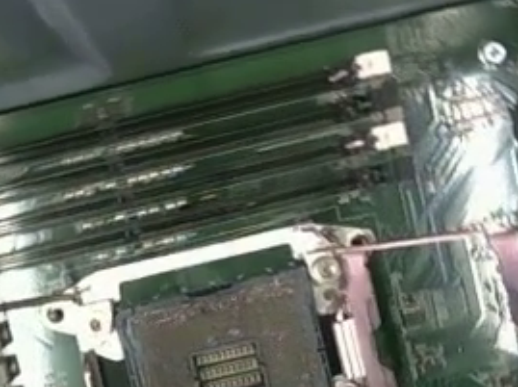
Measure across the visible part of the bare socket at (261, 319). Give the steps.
True size: about 9.3 cm
Edges: (65, 291), (374, 335)
Size in pixels = sqrt((374 - 65)^2 + (335 - 291)^2) = 312 px
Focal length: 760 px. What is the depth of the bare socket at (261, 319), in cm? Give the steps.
Depth = focal length * true size / size in pixels = 760 * 9.3 / 312 = 22.7 cm
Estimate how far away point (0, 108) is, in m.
0.231
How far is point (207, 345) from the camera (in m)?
0.230
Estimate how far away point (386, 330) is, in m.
0.233
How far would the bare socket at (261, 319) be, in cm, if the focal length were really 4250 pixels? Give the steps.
Depth = focal length * true size / size in pixels = 4250 * 9.3 / 312 = 126.7 cm
